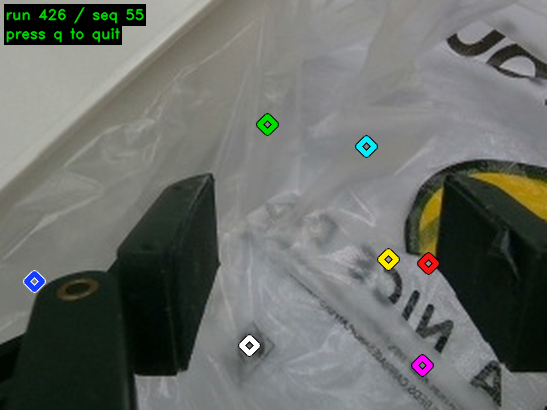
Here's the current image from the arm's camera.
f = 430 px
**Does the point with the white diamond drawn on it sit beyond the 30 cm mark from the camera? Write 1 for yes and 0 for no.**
0

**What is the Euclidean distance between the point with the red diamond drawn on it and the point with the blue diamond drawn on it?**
about 13.9 cm

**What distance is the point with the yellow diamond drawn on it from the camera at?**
about 17.7 cm

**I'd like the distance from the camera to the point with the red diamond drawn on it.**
about 17.3 cm

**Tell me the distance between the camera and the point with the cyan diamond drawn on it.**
about 18.9 cm

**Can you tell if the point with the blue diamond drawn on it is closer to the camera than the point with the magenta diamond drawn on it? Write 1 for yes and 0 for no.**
1

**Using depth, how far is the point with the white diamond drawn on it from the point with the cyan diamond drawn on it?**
about 9.7 cm

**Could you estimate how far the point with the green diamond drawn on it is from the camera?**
about 17.9 cm

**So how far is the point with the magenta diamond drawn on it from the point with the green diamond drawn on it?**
about 11.2 cm

